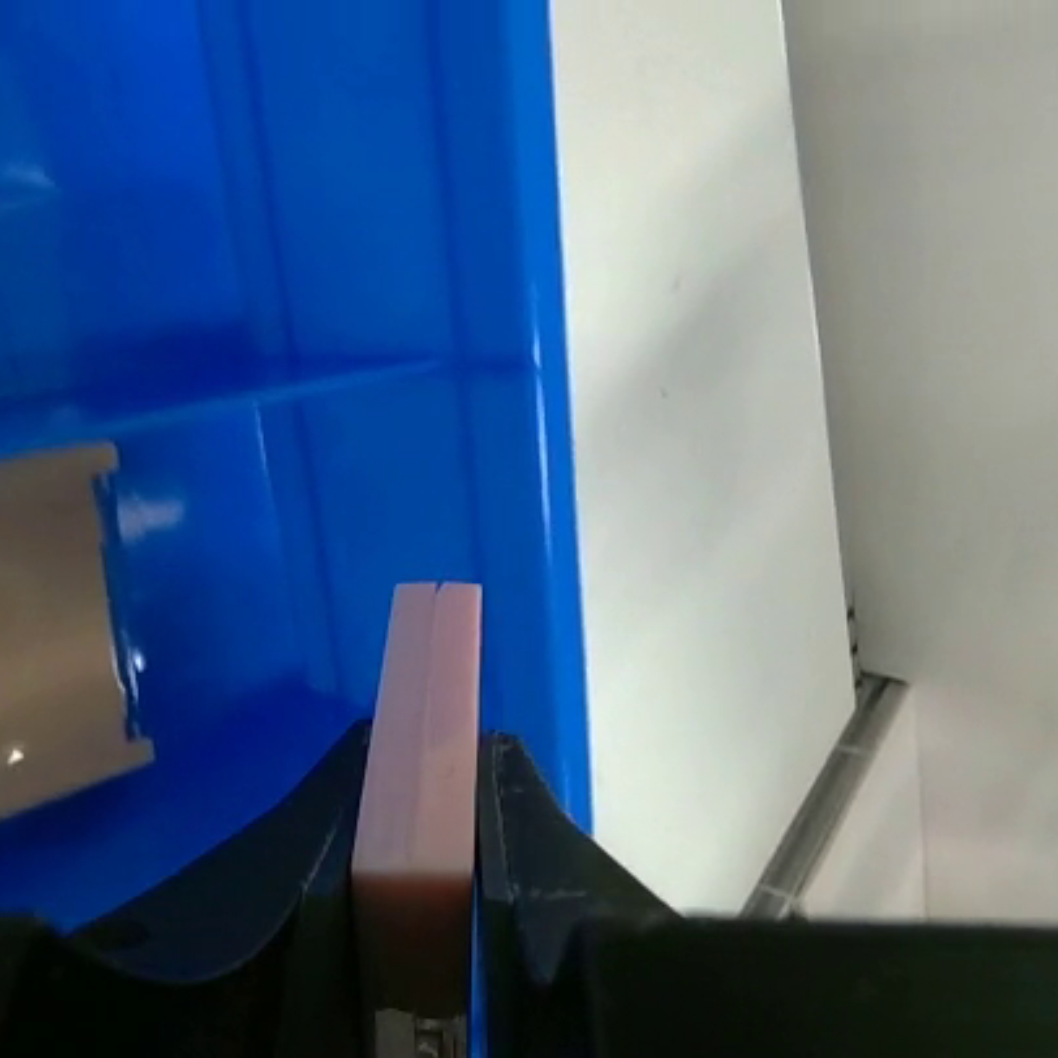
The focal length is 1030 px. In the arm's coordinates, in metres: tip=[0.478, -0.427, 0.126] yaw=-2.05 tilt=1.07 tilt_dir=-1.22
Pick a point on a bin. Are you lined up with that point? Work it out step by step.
Bin: pixel (512, 314)
Spot straight below the gripper: (108, 669)
Offset right in the picture ≈ 0.044 m
Offset up in the picture ≈ 0.068 m
Picture right, in the arm's axes = (cos(yaw), sin(yaw)) = (cos(-2.05), sin(-2.05)) = (-0.461, -0.887)
Picture up, in the arm's axes = (-sin(yaw), cos(yaw)) = (0.887, -0.461)
Move = offset right · picture right + offset up · picture up = 0.044 · (-0.461, -0.887) + 0.068 · (0.887, -0.461) = (0.040, -0.070) m
New position = tip + move = (0.478, -0.427) + (0.040, -0.070) = (0.518, -0.497) m
Length of the move = √(0.040² + (-0.070)²) = 0.081 m
Lined up (within 0.02 m)? 0.081 ≥ 0.02, so no
